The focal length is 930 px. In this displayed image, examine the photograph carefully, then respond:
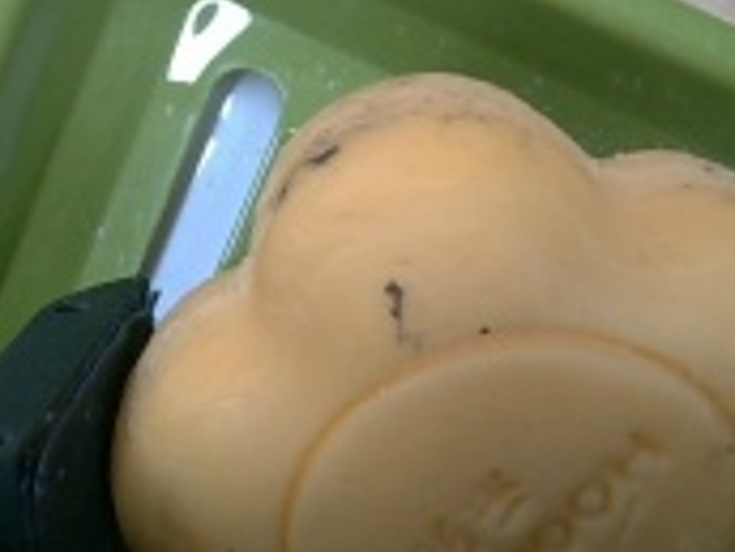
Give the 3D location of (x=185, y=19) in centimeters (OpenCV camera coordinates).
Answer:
(-2.5, -3.5, 13.0)

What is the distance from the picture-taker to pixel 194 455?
0.229 ft

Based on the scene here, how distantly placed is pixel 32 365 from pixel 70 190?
46 millimetres

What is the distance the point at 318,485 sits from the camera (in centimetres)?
6.6

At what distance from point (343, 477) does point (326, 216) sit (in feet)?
0.062

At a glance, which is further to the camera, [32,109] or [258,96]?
[258,96]

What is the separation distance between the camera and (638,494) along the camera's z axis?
68mm

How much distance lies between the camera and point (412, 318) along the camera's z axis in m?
0.064

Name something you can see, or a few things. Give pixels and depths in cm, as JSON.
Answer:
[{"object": "yellow flower-shaped soap bar", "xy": [493, 438], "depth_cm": 6.6}, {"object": "green soap dish", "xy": [10, 134], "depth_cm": 10.2}]

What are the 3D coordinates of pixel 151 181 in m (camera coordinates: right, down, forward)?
(-0.030, -0.013, 0.131)

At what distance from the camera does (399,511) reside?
67 millimetres

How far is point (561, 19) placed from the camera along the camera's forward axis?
100mm

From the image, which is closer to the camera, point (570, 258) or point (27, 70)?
point (570, 258)

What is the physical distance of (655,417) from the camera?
6.6cm

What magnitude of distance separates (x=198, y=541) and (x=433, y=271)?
0.093ft

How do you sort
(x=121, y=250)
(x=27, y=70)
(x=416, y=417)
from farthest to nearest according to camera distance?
(x=121, y=250)
(x=27, y=70)
(x=416, y=417)

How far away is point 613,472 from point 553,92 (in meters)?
0.067

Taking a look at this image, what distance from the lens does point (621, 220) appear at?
0.070 metres
